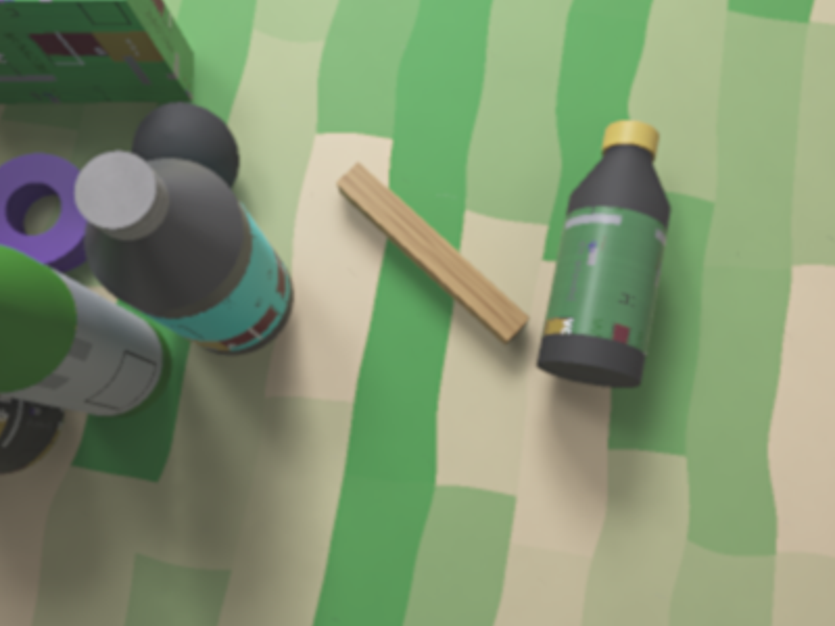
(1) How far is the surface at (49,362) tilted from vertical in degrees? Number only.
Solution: 0
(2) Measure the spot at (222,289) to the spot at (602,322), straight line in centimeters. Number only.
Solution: 18.2
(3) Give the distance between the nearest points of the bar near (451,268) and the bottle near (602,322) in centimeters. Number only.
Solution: 0.9
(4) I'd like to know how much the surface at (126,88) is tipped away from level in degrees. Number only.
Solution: 90
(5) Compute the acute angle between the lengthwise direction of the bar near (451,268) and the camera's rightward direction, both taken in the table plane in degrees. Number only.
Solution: 44
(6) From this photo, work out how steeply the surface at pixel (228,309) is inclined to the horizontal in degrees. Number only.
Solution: 90
